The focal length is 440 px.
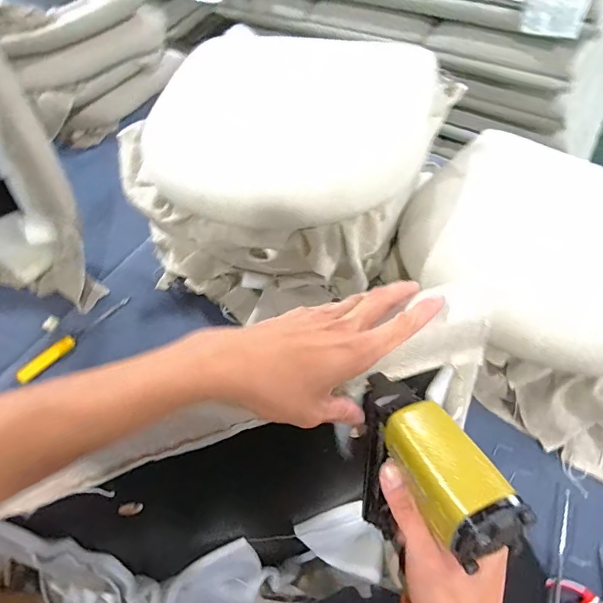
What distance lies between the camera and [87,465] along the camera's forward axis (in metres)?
0.340

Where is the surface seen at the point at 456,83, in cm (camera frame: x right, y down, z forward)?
(26.9, -37.9, 76.7)

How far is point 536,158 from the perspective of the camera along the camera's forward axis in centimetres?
85.0

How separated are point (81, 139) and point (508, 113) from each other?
1223 millimetres

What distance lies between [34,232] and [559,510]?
100.6cm

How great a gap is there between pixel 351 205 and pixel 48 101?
0.946 m

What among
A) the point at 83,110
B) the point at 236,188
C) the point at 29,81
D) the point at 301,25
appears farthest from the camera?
the point at 301,25

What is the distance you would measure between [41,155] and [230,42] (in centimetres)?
39.8

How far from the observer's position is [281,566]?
0.607 meters

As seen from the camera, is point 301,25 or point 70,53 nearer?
point 70,53

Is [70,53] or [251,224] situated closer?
[251,224]

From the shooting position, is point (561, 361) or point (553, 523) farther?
point (553, 523)

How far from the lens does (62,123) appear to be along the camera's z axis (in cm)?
116.0

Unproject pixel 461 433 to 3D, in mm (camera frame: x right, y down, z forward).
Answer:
(103, 85, 284)

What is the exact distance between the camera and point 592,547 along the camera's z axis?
641mm

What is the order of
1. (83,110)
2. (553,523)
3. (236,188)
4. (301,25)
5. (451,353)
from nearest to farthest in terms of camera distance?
(451,353), (236,188), (553,523), (83,110), (301,25)

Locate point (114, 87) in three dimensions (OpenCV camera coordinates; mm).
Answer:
(-520, -596, 1226)

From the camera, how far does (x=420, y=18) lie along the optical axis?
4.063ft

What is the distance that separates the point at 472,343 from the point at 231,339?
0.647 feet

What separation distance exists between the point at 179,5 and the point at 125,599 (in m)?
1.764

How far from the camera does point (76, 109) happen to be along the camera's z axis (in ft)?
3.872

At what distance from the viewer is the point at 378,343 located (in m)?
0.302

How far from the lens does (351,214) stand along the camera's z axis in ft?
2.006
